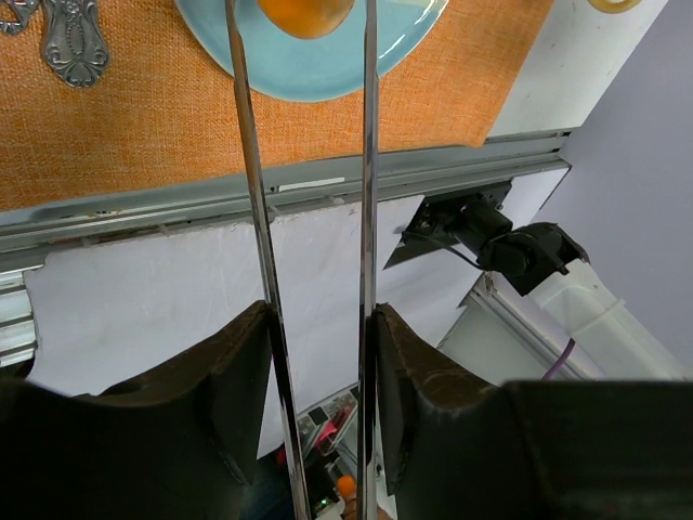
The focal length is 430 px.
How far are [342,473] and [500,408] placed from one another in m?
1.065

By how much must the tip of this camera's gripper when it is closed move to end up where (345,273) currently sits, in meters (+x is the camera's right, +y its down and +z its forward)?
(0.014, -0.006, 0.357)

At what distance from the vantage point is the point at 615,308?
1.506 feet

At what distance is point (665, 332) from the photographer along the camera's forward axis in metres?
0.693

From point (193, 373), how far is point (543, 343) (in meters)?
0.864

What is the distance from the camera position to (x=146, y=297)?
33.3 cm

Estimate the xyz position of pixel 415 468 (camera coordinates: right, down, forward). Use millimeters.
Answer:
(11, 30, 61)

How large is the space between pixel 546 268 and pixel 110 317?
436mm

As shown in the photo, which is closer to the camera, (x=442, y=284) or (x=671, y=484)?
(x=671, y=484)

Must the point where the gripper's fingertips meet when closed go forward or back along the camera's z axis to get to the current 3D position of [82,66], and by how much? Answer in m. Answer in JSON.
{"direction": "forward", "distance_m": 0.041}

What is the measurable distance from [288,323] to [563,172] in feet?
1.781

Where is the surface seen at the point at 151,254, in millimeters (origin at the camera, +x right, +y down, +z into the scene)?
(-135, -7, 305)

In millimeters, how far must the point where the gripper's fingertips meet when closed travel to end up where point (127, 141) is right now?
157

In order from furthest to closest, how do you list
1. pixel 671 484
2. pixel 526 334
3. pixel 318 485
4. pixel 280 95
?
pixel 318 485 > pixel 526 334 > pixel 280 95 > pixel 671 484

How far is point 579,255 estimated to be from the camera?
19.42 inches

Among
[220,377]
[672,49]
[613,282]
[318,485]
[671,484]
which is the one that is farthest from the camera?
[318,485]

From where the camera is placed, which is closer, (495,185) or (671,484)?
(671,484)

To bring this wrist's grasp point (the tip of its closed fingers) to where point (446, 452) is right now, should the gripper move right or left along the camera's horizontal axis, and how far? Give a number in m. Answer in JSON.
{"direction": "right", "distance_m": 0.019}

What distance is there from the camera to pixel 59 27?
0.580 feet

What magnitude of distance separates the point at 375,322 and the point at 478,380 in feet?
0.163

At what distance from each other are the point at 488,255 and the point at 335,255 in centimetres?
19.5

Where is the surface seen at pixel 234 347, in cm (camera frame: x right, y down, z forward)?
(-2.5, 2.0, 10.1)

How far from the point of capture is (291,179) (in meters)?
0.362

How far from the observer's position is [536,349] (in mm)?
840

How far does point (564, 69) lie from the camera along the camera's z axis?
48.8 centimetres

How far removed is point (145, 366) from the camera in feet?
1.293

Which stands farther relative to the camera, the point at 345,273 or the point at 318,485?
the point at 318,485
